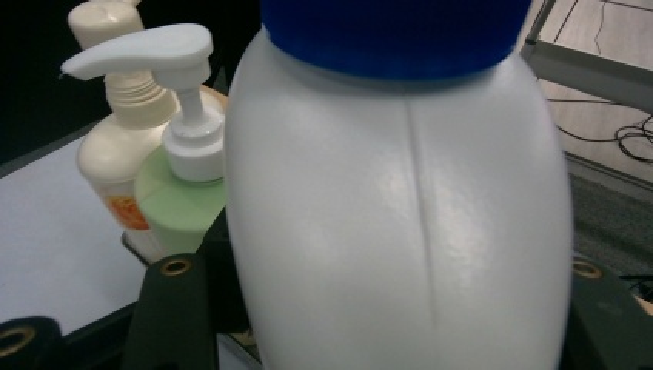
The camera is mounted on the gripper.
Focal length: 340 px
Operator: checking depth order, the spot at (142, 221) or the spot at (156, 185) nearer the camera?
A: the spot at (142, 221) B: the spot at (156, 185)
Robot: B
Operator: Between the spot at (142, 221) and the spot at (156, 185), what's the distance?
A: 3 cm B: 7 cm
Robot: B
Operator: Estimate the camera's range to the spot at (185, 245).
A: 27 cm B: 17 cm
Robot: B
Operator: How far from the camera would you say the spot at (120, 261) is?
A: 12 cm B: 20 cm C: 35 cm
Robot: C
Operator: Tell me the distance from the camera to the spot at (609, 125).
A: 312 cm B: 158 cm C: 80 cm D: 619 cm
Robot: B
